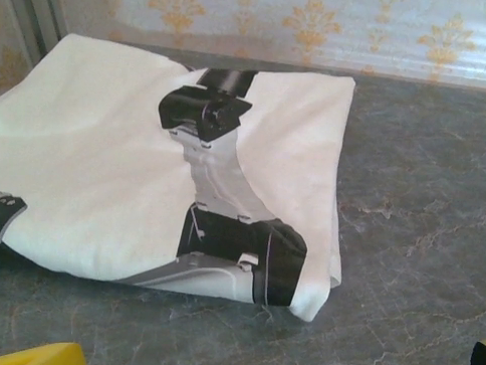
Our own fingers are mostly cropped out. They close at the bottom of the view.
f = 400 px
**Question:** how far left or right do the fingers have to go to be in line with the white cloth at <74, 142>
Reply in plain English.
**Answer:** Centering the tool tip on the white cloth at <74, 142> calls for a sideways translation of 0.124 m left.

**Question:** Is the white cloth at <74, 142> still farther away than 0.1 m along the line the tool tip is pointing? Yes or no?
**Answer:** yes

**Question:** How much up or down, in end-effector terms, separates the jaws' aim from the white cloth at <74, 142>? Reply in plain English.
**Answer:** Aligning the fingers with the white cloth at <74, 142>, as seen in the wrist camera, takes a vertical move of 0.007 m up.

